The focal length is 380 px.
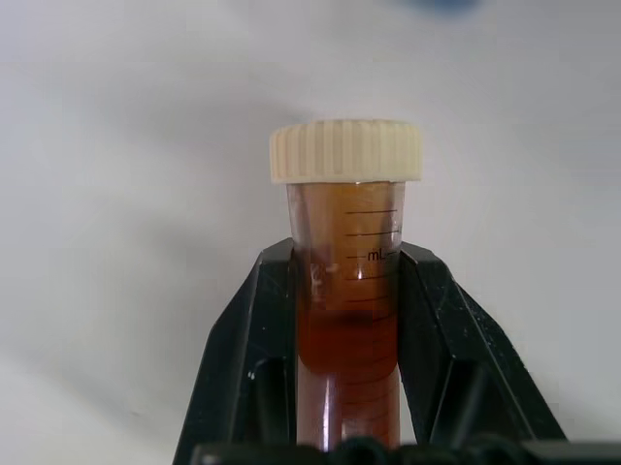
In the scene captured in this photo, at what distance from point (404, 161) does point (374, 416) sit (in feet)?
0.184

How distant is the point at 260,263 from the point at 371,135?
34 mm

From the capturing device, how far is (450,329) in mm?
64

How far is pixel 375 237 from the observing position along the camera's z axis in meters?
0.078

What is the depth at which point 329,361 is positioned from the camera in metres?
0.083

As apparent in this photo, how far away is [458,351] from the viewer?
62 mm

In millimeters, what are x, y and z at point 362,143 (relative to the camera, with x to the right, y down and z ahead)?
(10, -17, 73)

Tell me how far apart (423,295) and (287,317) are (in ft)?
0.084

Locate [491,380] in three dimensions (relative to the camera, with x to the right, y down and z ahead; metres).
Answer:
(0.028, 0.023, 0.059)

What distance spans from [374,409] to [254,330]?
0.039 m

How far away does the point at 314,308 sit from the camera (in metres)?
0.082

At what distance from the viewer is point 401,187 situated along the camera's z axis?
3.23 inches

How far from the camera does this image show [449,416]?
0.065 meters

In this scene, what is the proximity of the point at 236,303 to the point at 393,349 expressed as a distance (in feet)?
0.120

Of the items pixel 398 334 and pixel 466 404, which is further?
pixel 398 334

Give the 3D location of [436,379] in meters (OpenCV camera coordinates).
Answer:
(0.021, 0.025, 0.064)

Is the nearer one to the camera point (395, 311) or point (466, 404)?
point (466, 404)

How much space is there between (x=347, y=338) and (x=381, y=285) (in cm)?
1.3

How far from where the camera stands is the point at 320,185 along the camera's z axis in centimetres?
7.7

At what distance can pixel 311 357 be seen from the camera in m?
0.084
